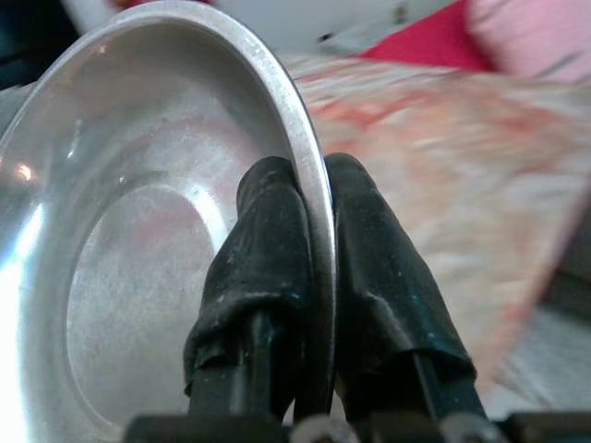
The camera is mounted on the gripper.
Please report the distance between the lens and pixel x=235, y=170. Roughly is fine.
About 12 cm.
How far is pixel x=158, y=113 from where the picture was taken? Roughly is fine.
The depth is 15 cm.
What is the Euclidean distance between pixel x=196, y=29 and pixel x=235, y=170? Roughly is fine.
Approximately 4 cm.
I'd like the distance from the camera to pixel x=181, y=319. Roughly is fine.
It's about 12 cm away.
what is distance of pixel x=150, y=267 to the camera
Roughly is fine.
Looks like 13 cm.
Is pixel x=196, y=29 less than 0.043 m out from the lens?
No
